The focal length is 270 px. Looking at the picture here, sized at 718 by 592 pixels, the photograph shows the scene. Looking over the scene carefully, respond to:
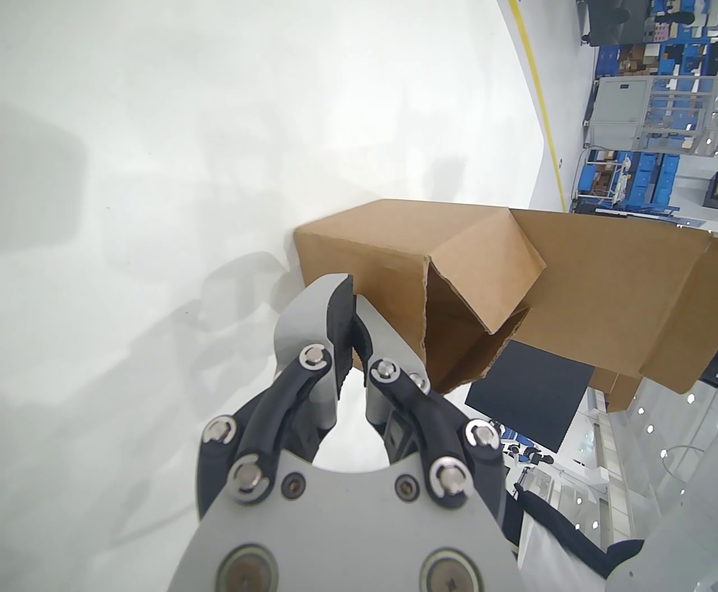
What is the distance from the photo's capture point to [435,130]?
0.205 metres

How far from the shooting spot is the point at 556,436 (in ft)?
2.837

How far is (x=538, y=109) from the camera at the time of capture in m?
2.359

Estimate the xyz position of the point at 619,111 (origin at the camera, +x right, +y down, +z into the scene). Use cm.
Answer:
(428.0, -299.9, 378.9)

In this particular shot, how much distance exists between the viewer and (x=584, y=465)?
15.264ft

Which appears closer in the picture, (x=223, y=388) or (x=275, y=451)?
(x=275, y=451)

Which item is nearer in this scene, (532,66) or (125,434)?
(125,434)

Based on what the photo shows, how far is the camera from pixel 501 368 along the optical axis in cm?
97.9

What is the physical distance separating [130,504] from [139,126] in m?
0.159

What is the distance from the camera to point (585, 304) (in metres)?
0.129

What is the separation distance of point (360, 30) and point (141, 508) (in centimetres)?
26.5

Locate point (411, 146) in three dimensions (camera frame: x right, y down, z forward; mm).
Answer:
(44, -110, 190)

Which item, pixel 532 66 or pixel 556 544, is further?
pixel 532 66

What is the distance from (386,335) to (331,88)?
12.7 centimetres

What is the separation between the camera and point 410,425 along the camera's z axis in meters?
0.073

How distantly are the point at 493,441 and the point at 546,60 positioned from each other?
3.500 meters

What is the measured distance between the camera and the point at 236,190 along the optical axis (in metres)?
0.114
